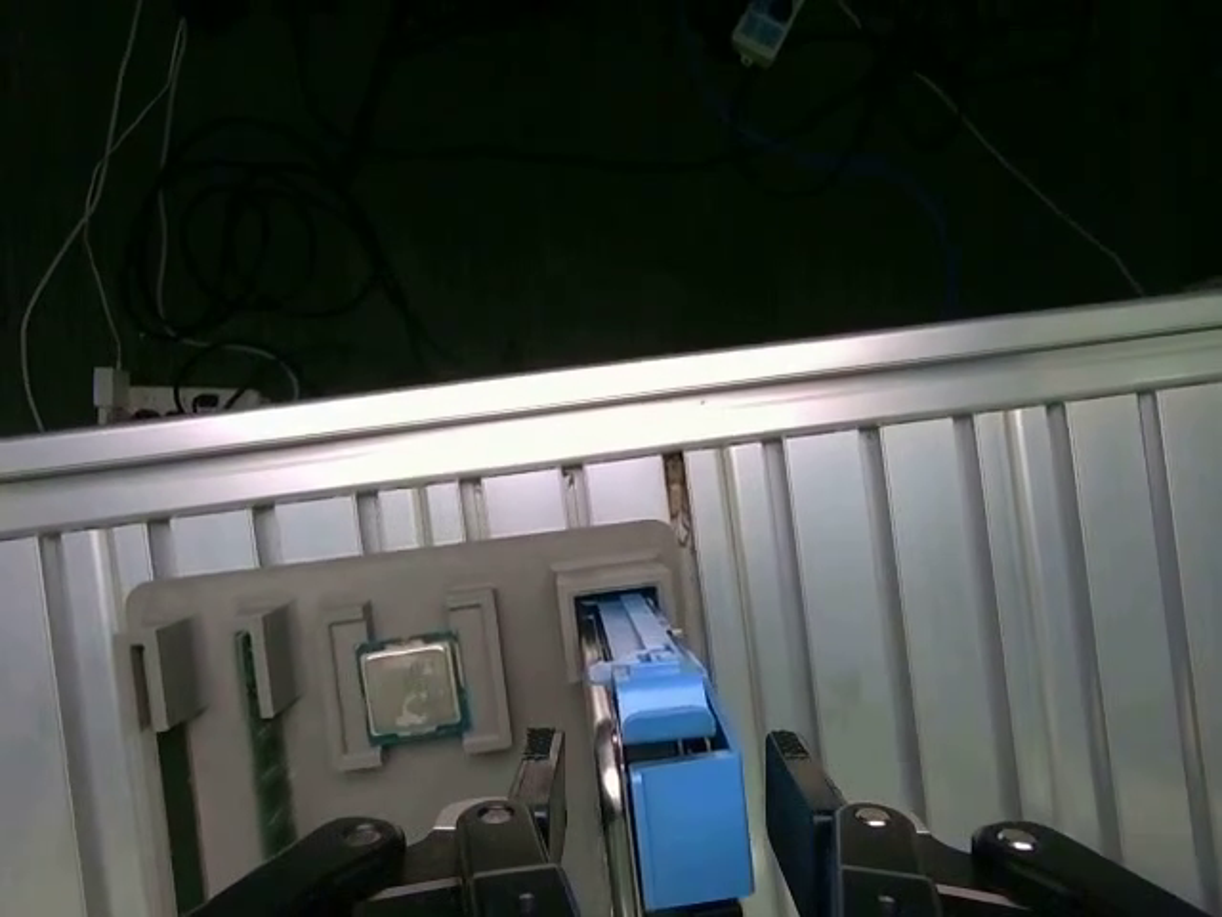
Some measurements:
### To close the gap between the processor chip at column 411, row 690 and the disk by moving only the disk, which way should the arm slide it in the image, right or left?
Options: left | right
left

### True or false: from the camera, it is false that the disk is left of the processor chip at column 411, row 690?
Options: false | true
true

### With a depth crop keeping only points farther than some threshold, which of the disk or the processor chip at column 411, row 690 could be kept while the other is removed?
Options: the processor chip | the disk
the processor chip

